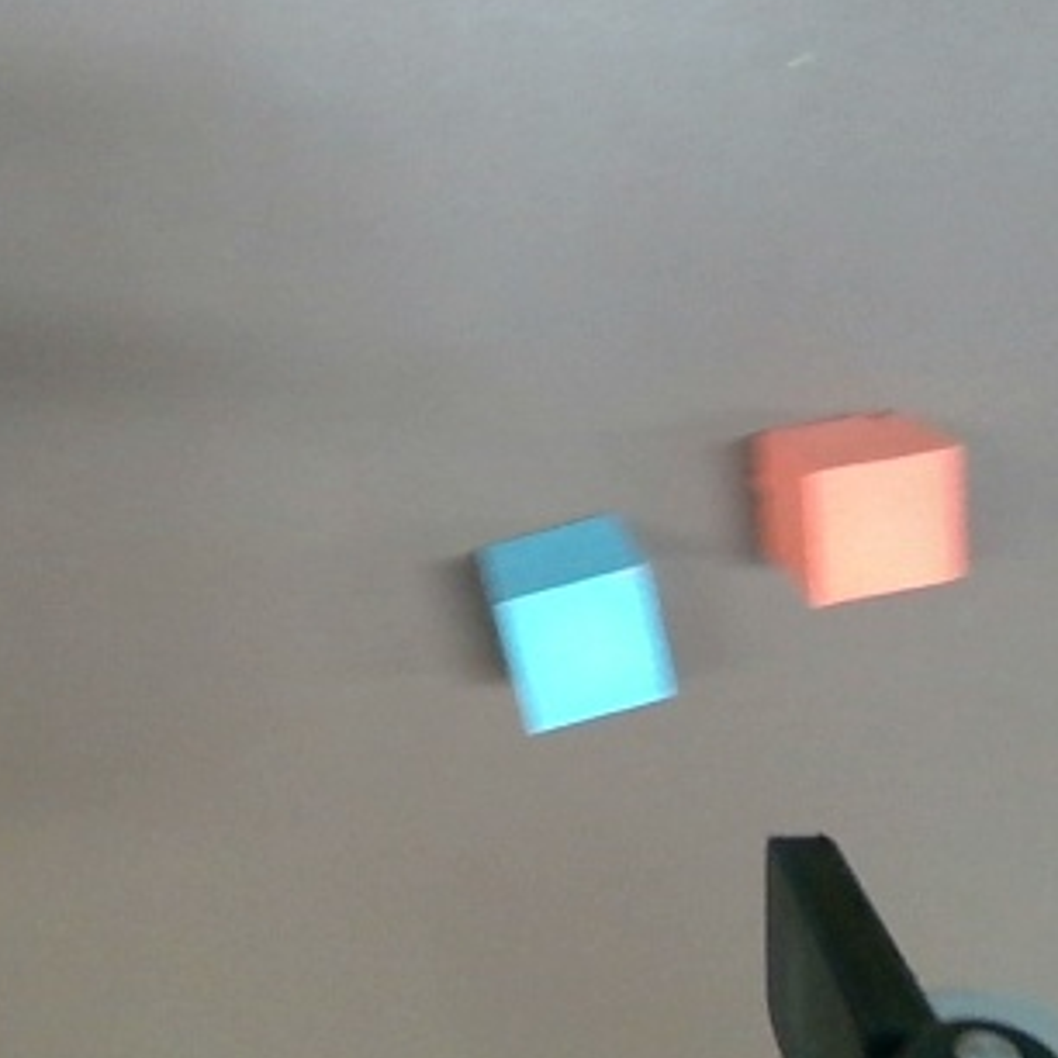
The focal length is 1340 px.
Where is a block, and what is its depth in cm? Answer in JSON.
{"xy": [568, 589], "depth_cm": 53.2}
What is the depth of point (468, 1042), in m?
0.647
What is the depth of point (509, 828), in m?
0.622
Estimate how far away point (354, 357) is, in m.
0.558
